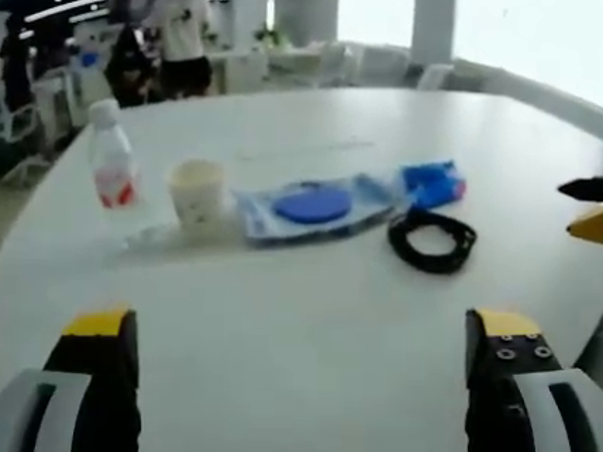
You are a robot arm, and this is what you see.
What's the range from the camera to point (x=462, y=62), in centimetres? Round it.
~223 centimetres
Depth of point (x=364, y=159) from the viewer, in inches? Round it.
~22 inches
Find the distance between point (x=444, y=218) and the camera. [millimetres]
~373 millimetres
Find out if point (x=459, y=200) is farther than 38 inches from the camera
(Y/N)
N
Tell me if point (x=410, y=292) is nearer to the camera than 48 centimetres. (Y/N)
Y
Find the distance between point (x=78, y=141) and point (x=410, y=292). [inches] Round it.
~34 inches
